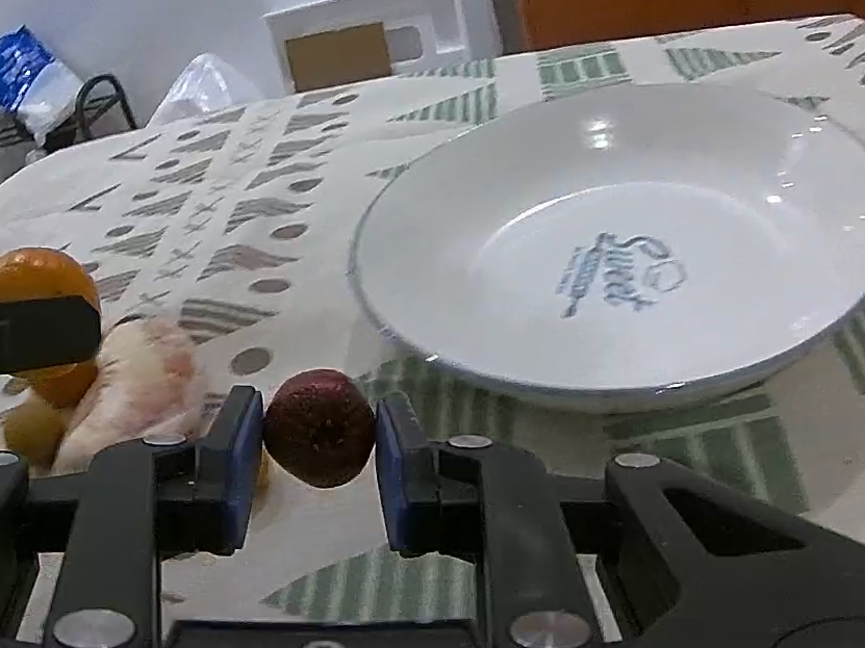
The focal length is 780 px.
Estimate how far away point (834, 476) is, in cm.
18.1
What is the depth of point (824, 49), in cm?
40.4
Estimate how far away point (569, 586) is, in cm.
6.3
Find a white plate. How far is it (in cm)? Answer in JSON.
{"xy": [611, 250], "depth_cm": 30.3}
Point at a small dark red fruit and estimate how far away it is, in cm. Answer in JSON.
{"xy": [315, 428], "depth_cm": 12.3}
